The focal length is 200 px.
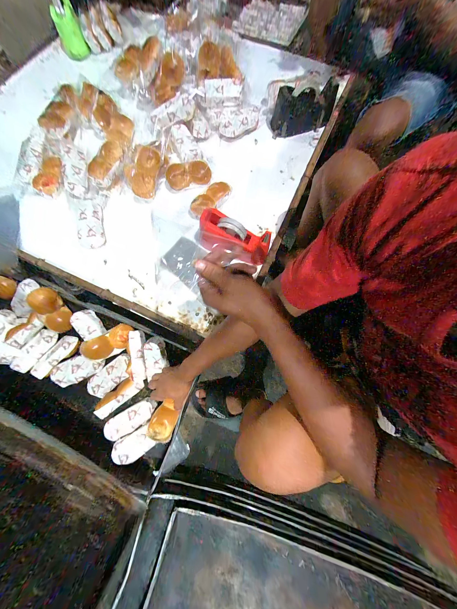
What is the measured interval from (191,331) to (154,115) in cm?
75.1

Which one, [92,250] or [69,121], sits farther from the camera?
[69,121]

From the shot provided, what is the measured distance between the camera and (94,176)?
1.930ft

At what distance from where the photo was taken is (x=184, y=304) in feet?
1.871

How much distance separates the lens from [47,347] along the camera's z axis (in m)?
0.637

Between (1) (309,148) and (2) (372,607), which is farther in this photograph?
(1) (309,148)

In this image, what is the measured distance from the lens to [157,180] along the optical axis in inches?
24.60

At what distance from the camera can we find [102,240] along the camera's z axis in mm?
590

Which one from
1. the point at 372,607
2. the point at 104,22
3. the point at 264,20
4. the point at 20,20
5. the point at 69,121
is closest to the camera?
the point at 372,607

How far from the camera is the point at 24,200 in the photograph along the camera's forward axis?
0.660 m

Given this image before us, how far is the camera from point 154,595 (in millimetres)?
507

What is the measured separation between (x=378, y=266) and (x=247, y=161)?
29.67 inches

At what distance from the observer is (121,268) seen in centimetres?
58.9

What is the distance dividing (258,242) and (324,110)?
0.749 meters

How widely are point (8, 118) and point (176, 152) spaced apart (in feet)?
2.518

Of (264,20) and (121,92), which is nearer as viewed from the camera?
(121,92)

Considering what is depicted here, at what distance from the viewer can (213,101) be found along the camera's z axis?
0.716m

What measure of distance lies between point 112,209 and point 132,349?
460 mm

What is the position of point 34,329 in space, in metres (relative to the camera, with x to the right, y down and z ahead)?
(-0.600, 0.077, 0.615)

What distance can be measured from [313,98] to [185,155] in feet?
1.825

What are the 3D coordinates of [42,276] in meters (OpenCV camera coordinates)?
(-0.542, -0.080, 0.580)

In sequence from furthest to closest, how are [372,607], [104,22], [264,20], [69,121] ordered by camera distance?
[264,20] > [104,22] > [69,121] > [372,607]

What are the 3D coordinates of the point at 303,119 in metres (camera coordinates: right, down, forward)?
(0.318, -0.779, 0.841)
